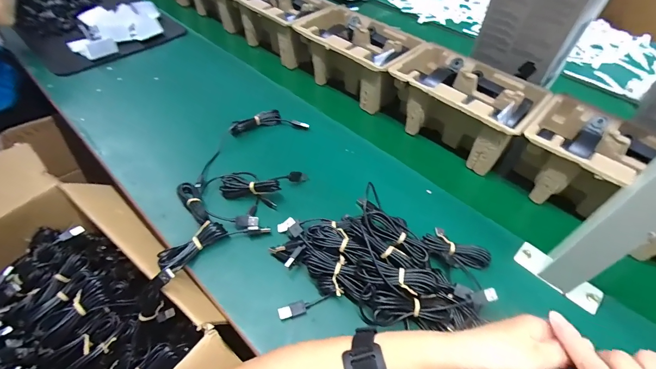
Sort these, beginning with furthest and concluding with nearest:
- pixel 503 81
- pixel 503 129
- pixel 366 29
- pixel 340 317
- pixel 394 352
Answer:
pixel 366 29 → pixel 503 81 → pixel 503 129 → pixel 340 317 → pixel 394 352

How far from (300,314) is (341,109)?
42.5 centimetres

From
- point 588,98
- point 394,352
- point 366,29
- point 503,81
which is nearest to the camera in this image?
point 394,352

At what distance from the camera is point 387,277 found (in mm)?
367

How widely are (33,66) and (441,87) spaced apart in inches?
30.76

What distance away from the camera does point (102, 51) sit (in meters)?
0.709

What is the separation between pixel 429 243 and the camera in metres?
0.427

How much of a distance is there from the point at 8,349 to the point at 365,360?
0.481 m

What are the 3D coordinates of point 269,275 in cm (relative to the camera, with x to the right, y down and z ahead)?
(-7.7, 12.0, 43.3)

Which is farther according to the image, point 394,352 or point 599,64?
point 599,64

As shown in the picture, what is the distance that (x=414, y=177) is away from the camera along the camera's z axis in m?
0.527

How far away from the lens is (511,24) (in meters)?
0.597

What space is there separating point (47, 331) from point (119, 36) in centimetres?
63.6

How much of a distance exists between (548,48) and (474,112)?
0.826 ft

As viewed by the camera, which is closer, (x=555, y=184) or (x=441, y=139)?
(x=555, y=184)

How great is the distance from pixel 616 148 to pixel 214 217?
572 millimetres

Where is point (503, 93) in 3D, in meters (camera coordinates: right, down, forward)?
(0.284, -0.147, 0.530)

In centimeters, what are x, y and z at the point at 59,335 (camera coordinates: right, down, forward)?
(-34.6, 19.5, 42.2)

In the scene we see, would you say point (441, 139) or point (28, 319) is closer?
point (28, 319)

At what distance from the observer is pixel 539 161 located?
1.572 ft

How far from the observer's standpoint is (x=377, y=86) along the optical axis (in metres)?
0.588

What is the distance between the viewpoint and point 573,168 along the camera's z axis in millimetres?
440

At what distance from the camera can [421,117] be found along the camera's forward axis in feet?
1.857
